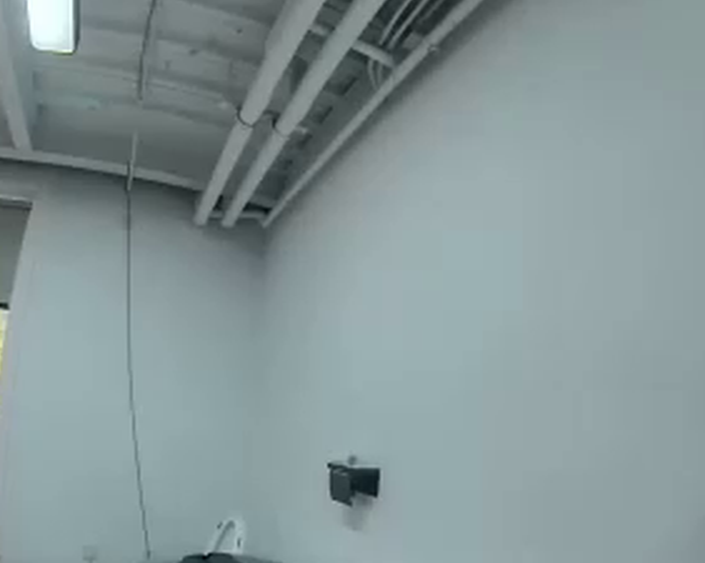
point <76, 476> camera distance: 1.49 m
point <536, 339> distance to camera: 0.95 m
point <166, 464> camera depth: 1.81 m
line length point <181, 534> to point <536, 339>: 2.04 m
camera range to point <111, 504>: 1.54 m
